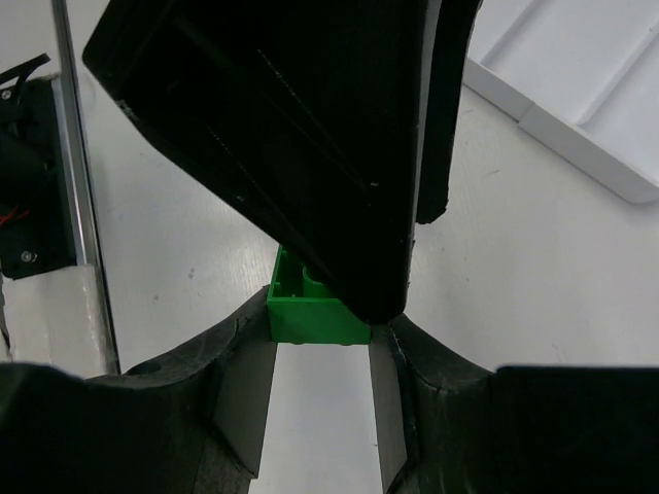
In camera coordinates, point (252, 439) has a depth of 10.2 centimetres.
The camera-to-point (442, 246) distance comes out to 36.5 centimetres.
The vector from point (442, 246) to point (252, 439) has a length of 29.1 centimetres.
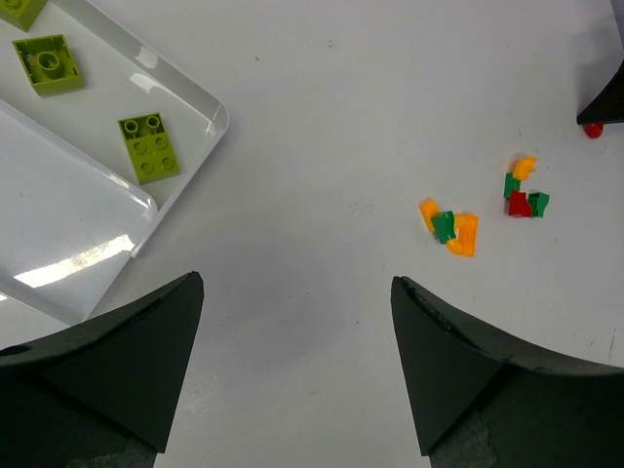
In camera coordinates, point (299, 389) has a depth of 35.1 centimetres.
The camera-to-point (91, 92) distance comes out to 29.2 centimetres.
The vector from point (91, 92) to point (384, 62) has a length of 28.4 centimetres.
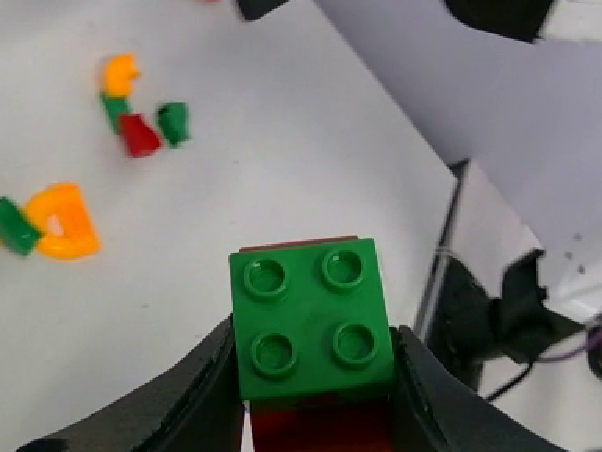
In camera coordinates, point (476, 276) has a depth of 72.7 centimetres.
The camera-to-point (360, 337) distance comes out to 12.0 centimetres.
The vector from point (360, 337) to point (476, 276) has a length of 64.1 centimetres.
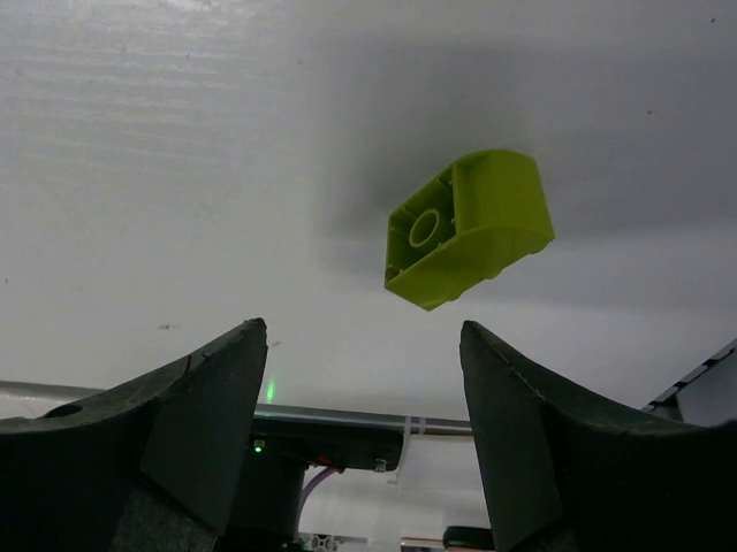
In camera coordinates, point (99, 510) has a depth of 6.4 centimetres.
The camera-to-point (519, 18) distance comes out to 10.4 centimetres.
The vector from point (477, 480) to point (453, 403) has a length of 16.0 centimetres.
